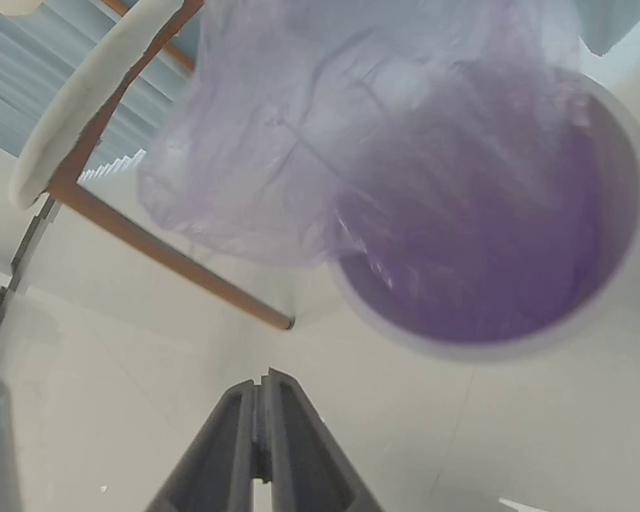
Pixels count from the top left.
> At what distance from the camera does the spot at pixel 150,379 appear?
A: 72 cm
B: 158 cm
A: 72 cm
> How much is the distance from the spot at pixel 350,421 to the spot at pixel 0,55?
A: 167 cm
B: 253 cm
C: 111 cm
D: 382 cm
A: 167 cm
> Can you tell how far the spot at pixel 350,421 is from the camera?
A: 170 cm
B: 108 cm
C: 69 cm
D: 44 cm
D: 44 cm
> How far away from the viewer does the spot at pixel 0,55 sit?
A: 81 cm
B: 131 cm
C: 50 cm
A: 81 cm
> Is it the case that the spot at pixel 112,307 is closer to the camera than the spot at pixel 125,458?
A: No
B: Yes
A: No
